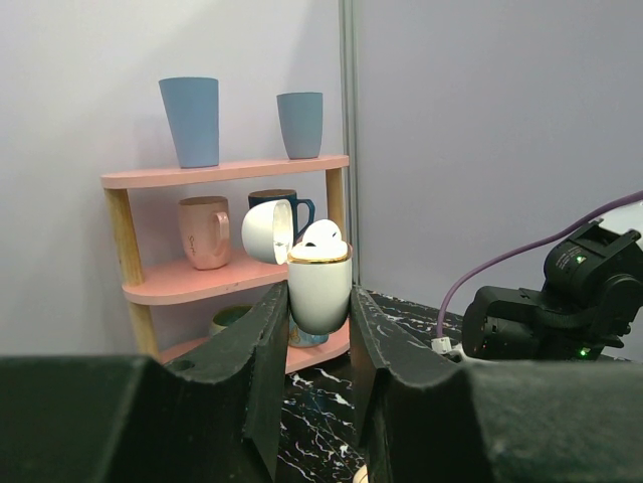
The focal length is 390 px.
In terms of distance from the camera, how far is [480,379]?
34mm

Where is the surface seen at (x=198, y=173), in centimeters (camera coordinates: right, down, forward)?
(-17.0, -9.8, 53.3)

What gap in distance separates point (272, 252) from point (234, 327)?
1.44 inches

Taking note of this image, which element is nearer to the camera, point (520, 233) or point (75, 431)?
point (75, 431)

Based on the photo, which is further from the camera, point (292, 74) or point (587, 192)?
point (292, 74)

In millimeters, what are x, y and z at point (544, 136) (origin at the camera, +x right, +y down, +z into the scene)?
(412, -203, 723)

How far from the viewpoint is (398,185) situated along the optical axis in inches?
38.29

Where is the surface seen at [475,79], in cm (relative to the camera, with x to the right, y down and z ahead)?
(30.8, -33.2, 78.3)

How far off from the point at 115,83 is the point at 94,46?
0.179ft

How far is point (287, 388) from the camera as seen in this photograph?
64.3 cm

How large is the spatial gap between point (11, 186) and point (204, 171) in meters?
0.273

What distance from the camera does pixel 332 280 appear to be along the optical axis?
0.129 meters

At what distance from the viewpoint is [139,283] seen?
59.4cm

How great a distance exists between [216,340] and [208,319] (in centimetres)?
74.5

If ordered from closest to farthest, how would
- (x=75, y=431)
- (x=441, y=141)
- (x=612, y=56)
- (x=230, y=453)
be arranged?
(x=75, y=431)
(x=230, y=453)
(x=612, y=56)
(x=441, y=141)

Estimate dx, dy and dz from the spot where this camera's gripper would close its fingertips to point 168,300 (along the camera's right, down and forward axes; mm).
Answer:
(-216, 58, 401)

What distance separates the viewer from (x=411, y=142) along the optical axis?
0.921 m

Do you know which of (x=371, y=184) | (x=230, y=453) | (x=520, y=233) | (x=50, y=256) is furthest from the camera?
(x=371, y=184)

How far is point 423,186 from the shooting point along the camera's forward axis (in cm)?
92.3

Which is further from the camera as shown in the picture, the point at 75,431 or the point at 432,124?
the point at 432,124

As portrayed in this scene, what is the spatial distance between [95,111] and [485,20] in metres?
0.717

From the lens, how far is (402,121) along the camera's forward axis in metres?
0.923

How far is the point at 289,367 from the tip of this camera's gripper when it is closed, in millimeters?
551

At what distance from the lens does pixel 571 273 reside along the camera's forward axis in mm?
351

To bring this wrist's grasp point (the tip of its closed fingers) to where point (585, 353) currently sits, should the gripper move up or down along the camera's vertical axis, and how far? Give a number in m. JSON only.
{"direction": "down", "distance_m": 0.080}

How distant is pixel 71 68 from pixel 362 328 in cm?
67.3

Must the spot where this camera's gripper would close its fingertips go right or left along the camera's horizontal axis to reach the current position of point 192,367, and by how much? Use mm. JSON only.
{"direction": "left", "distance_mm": 22}
